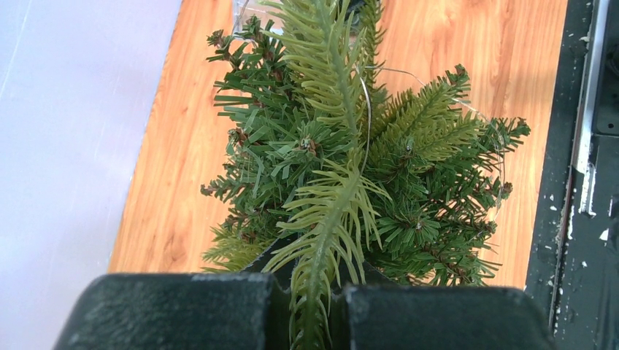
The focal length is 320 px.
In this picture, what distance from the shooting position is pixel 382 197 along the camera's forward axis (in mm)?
152

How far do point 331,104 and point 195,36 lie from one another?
63.4 centimetres

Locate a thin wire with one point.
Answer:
[369, 120]

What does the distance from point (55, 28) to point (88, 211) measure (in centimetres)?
30.7

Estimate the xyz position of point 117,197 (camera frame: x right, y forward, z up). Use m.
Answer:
(-0.393, 0.624, -0.040)

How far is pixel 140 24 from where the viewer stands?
0.603m

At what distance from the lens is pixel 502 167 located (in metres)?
0.431

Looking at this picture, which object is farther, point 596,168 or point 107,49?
point 107,49

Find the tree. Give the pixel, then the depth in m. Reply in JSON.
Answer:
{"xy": [328, 161], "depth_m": 0.133}

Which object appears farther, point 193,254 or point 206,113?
point 206,113

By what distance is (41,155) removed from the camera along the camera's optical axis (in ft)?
1.606

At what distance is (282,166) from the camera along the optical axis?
13.8cm

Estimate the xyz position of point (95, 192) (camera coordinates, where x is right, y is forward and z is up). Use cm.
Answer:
(-40.7, 58.0, -2.6)

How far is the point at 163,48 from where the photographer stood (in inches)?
25.99

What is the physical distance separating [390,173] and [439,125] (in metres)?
0.032

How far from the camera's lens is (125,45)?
0.584 m

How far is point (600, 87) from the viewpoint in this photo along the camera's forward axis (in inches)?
16.12

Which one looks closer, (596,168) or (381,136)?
(381,136)
